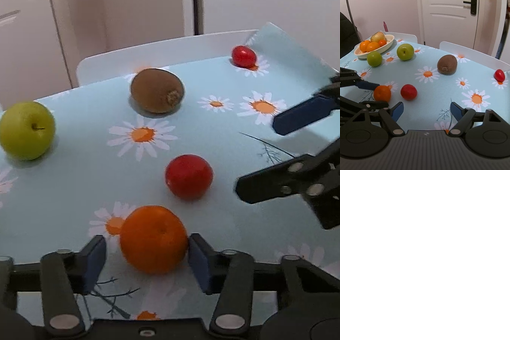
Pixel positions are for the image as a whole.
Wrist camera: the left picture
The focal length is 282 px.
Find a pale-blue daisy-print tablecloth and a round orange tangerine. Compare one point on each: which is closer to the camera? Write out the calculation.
Pale-blue daisy-print tablecloth: pixel (76, 188), depth ≈ 21.5 cm
Round orange tangerine: pixel (153, 238), depth ≈ 14.1 cm
Depths: 14.1 < 21.5
Closer: round orange tangerine
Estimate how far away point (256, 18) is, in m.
0.414
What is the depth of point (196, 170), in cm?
18.3
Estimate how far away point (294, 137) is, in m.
0.236
